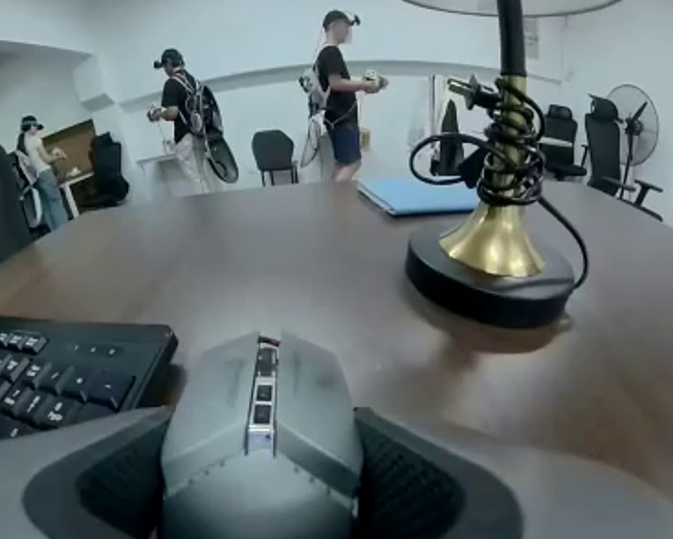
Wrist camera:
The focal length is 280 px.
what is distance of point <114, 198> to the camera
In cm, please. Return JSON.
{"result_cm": 267.8}
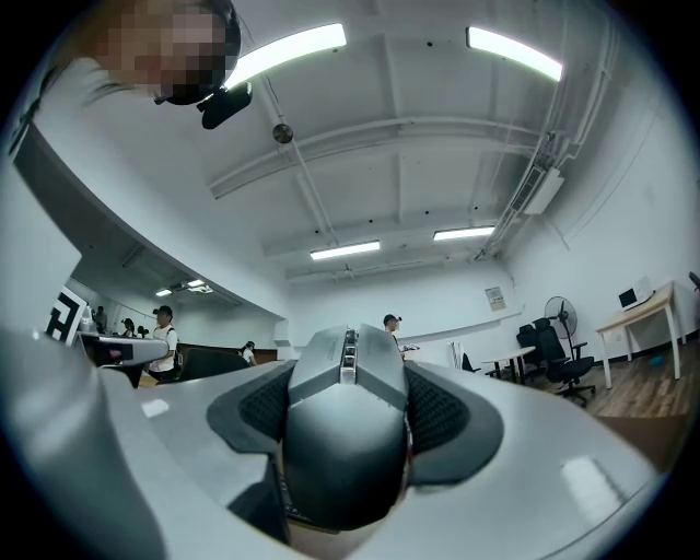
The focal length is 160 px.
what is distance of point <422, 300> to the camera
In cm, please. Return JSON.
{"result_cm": 376.4}
